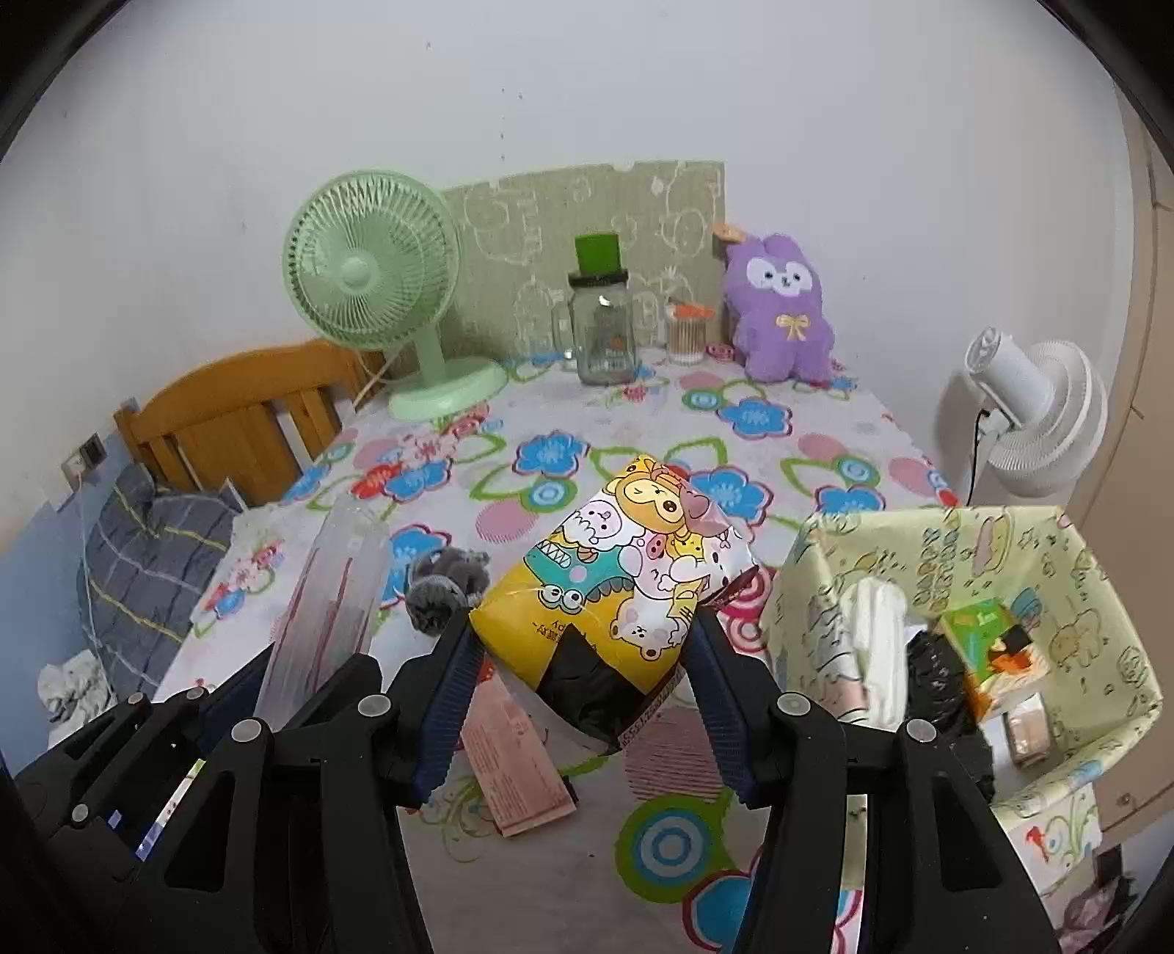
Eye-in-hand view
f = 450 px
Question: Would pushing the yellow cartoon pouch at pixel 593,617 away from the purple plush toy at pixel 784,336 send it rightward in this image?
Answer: no

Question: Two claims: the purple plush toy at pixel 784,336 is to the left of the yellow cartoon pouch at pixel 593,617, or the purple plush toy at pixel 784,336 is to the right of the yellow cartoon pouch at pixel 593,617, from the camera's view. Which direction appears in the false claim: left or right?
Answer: left

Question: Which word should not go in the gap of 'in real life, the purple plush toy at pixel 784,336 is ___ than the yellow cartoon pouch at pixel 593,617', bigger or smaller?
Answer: smaller

